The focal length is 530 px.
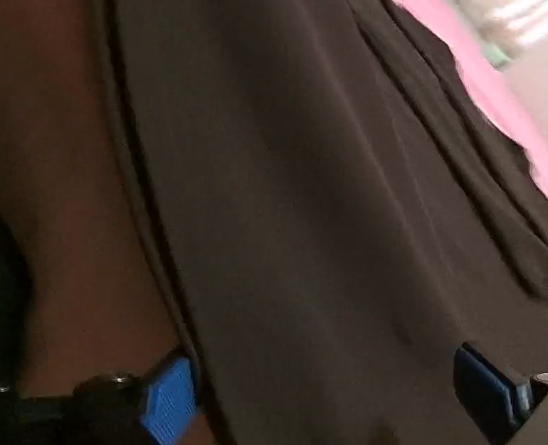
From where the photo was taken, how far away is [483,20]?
1.92 meters

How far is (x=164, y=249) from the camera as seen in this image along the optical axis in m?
0.13

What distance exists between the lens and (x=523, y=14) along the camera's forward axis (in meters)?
1.82

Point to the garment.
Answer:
(262,130)

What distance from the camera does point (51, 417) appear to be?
0.266 feet
